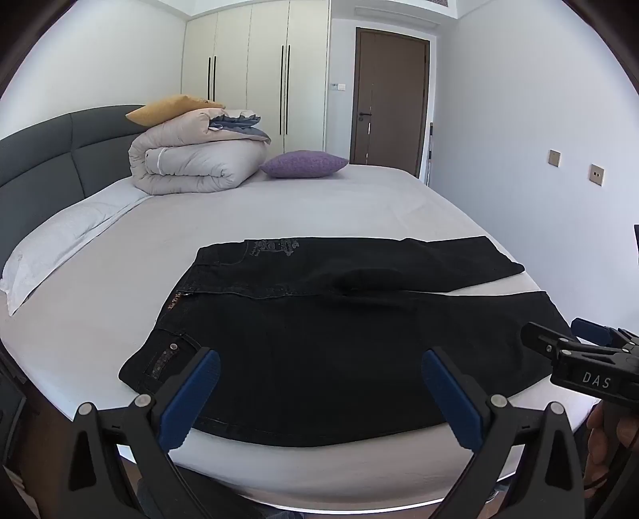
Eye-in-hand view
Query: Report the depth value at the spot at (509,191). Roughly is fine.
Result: about 57 in
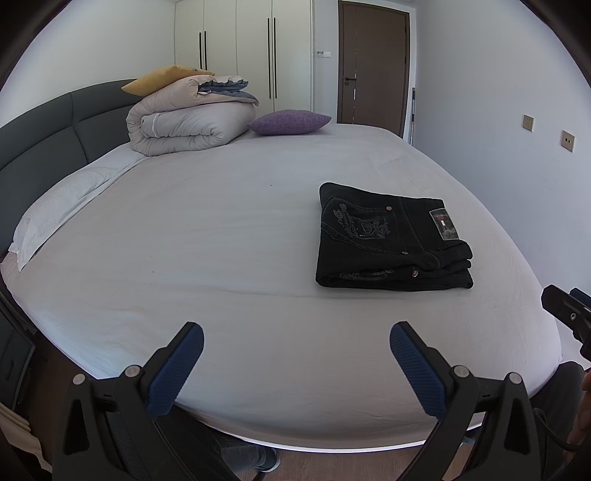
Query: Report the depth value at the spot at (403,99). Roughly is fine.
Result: about 101 in
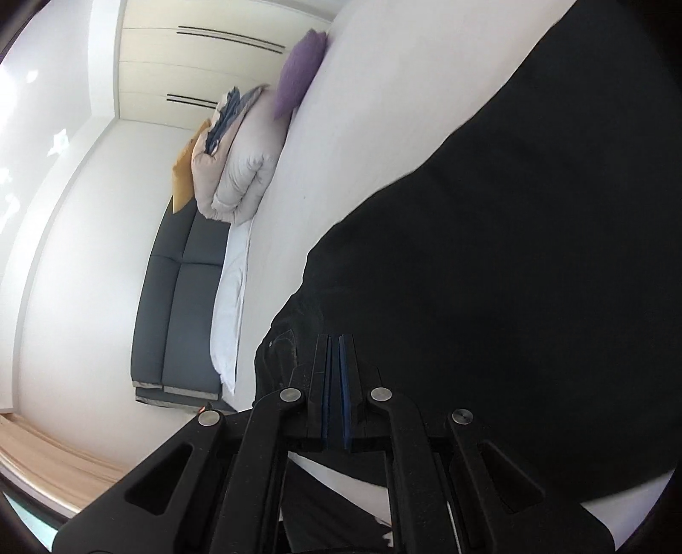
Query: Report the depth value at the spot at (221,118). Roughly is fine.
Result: about 38 in
